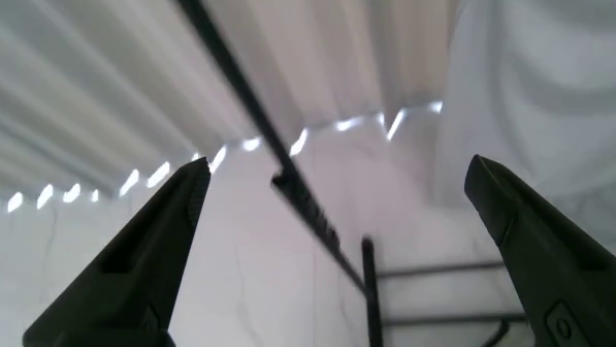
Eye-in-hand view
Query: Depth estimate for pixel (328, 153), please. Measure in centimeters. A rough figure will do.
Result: about 139 cm
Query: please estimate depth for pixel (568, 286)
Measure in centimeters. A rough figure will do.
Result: about 9 cm
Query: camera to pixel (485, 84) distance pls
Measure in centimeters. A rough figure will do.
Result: about 45 cm
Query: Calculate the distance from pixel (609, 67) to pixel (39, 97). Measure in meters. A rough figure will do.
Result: about 1.52 m
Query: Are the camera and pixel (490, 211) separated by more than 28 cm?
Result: no
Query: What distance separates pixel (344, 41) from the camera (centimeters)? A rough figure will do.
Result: about 109 cm
